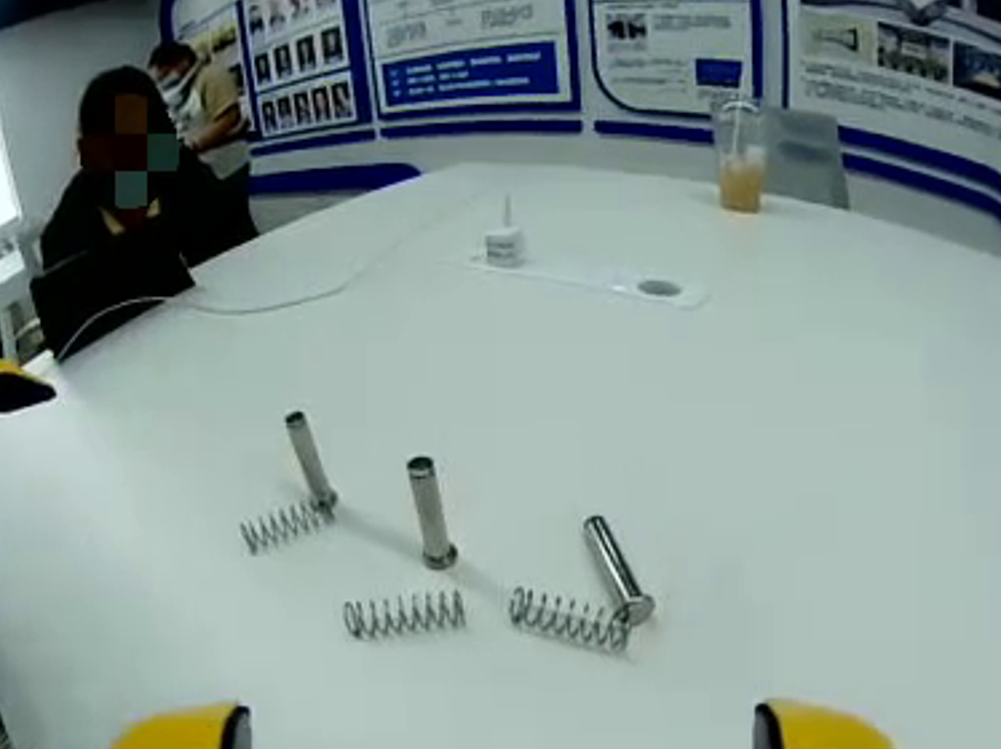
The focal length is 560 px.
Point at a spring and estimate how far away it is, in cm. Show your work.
Location: (421, 613)
Opposite edges: (347, 621), (464, 607)
Apparent size = sqrt((464 - 347)**2 + (621 - 607)**2) = 118 px
True size ~ 5.3 cm
Depth = focal length * true size / apparent size = 560 * 5.3 / 118 = 25.2 cm
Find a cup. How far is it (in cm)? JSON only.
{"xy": [742, 127], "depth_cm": 68.2}
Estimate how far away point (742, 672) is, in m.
0.202
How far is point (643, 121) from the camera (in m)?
1.942
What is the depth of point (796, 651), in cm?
20.5
